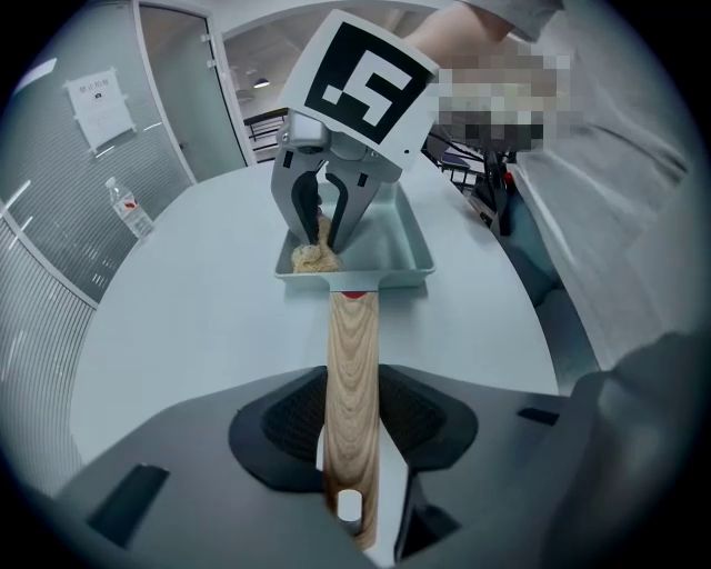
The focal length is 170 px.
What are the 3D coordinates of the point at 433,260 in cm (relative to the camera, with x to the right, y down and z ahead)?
(8.1, -2.4, 15.5)

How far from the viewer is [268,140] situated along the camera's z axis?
5.517 feet

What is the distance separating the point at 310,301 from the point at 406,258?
127 millimetres

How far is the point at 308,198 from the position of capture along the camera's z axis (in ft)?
0.526

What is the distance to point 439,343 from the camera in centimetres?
14.6

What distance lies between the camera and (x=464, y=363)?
132 mm

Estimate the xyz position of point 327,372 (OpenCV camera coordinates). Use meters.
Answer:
(-0.015, 0.055, 0.097)

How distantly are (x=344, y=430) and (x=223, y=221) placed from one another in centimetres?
38.5

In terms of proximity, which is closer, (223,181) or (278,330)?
(278,330)

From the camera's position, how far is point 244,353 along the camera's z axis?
146 mm

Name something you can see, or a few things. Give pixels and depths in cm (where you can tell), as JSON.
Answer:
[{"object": "scrubber", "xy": [313, 257], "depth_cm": 17.5}, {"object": "water bottle", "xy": [131, 212]}, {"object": "pan", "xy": [383, 239], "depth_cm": 22.2}, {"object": "handle", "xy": [353, 379], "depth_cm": 9.5}]

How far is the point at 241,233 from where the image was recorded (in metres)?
0.249

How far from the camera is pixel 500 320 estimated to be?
0.151 metres

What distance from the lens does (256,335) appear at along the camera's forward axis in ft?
0.515

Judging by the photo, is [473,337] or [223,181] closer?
[473,337]

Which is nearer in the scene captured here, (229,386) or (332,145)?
(332,145)

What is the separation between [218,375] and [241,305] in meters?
0.082

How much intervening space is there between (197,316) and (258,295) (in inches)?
3.66
